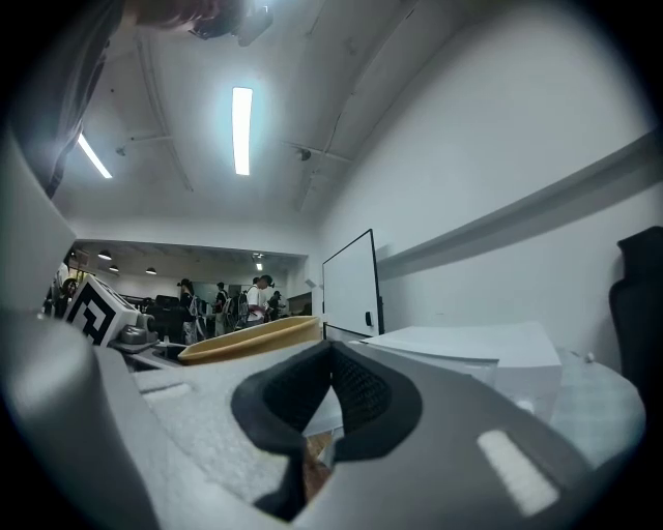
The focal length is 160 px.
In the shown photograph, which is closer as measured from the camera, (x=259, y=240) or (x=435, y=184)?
(x=435, y=184)

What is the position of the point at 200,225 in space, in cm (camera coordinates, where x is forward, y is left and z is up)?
(262.5, 273.7, 81.8)

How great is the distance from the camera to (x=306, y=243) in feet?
11.149

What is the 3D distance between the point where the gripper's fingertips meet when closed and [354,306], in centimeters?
144.1

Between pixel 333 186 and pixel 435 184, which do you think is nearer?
pixel 435 184

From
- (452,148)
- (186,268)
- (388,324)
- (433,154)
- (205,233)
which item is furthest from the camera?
(186,268)

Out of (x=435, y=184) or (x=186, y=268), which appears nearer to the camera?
(x=435, y=184)

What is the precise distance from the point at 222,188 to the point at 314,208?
2.035m

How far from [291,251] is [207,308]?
3.458 metres

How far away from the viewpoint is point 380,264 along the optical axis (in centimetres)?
159.7

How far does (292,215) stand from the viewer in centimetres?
343.0

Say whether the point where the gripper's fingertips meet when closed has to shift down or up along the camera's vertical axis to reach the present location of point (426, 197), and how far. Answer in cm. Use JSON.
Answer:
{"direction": "up", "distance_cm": 55.6}

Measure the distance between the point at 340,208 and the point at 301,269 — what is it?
1.927 m

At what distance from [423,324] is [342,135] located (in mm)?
2406

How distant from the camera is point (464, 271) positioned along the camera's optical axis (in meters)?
0.863

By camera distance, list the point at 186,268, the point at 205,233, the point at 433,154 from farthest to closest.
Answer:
the point at 186,268 > the point at 205,233 > the point at 433,154

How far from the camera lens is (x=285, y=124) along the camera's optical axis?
157.6 cm

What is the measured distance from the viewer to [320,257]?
321.6cm

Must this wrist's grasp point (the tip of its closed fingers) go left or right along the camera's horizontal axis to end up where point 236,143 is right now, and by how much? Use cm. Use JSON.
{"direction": "left", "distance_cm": 114.7}

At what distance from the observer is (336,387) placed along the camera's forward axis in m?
0.093

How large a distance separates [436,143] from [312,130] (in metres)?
1.592

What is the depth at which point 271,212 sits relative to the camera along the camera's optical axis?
3.264 meters

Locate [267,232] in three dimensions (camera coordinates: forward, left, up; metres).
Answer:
(3.146, 1.375, 0.684)

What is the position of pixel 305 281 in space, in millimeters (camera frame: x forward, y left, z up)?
(3359, 598, -361)

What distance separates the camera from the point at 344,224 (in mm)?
2261

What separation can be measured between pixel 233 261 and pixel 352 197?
15.670 feet

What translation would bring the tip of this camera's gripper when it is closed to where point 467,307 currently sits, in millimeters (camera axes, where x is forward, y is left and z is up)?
(711, -892, -232)
